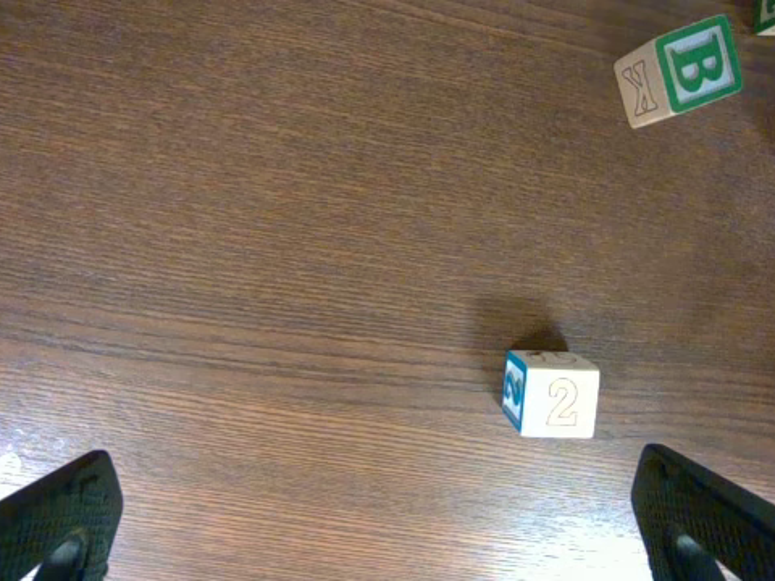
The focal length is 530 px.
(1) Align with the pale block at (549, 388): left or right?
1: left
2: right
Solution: 2
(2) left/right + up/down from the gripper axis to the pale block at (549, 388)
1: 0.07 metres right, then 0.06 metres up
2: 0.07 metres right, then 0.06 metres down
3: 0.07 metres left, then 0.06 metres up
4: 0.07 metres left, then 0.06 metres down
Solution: 2
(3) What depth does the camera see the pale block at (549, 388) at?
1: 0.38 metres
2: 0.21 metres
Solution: 2
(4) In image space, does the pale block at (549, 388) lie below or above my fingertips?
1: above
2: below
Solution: 1
